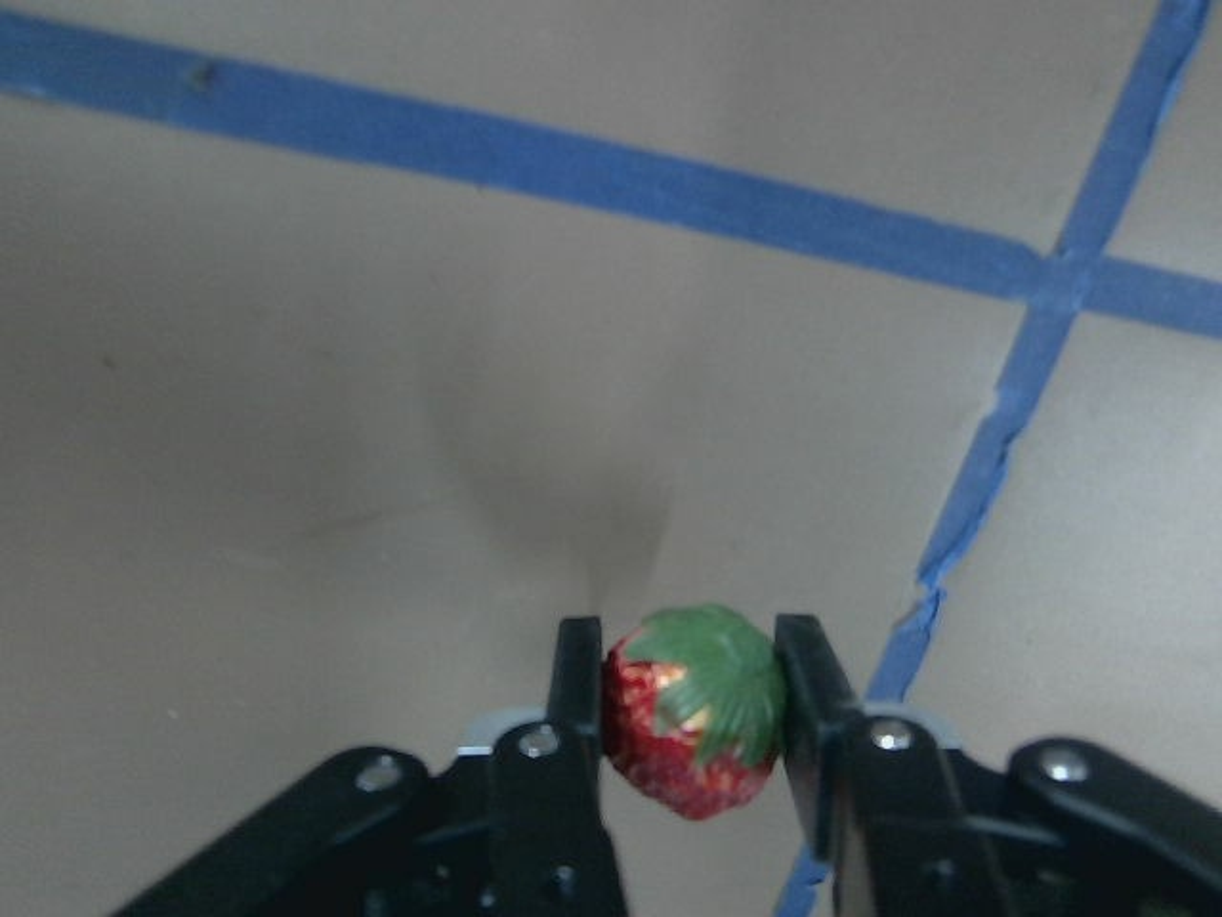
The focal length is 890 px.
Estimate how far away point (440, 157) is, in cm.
12.5
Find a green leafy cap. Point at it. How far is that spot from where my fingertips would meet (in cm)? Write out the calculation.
Where the fingertips would meet: at (690, 673), depth ≈ 15.9 cm
Green leafy cap: at (736, 682), depth ≈ 13.2 cm
Ahead = object depth - fingertip depth = 13.2 - 15.9 = -2.7 cm
Right of the fingertips ≈ 0.5 cm
Down from the fingertips ≈ -0.5 cm
Total distance = √(ahead² + right² + down²) = √((-2.7)² + 0.5² + (-0.5)²) = 2.8 cm
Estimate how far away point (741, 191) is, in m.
0.135
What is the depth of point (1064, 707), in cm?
20.0
